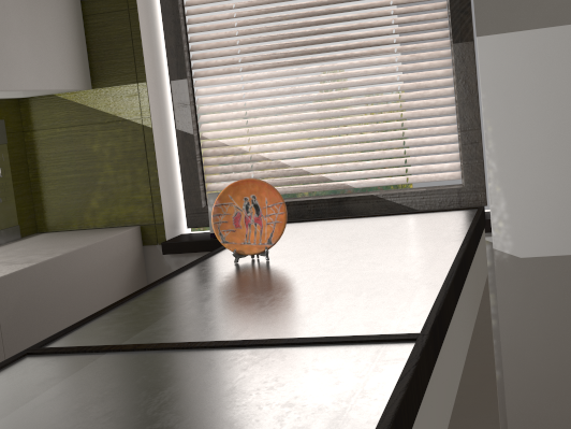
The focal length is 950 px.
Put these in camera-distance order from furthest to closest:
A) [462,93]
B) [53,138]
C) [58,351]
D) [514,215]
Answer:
[53,138] → [462,93] → [514,215] → [58,351]

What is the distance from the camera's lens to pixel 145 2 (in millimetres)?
3701

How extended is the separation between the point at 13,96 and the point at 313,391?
2.67 meters

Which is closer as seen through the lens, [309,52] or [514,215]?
[514,215]

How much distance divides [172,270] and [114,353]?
7.43 ft

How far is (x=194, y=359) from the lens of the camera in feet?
4.55

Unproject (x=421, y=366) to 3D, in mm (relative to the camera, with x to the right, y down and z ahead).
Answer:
(179, 200, 1258)

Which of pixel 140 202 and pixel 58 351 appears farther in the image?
pixel 140 202

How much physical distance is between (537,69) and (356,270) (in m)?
1.51

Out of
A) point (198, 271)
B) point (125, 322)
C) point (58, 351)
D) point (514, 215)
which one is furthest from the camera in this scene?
point (514, 215)

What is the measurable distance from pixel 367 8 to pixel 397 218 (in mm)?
1157

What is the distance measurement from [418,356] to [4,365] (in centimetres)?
64

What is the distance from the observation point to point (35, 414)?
3.92 ft

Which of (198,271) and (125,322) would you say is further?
(198,271)

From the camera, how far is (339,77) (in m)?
3.65

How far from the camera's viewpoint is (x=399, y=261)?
2024 mm

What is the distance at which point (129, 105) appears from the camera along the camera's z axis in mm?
3683

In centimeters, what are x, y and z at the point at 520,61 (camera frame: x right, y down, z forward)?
(78, -51, 319)

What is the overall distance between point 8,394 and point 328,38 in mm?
2586

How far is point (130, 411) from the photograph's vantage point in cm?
117

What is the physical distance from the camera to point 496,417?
2.82 m

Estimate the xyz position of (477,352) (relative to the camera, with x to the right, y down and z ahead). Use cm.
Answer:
(56, 41, 281)

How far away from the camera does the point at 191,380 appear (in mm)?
1279
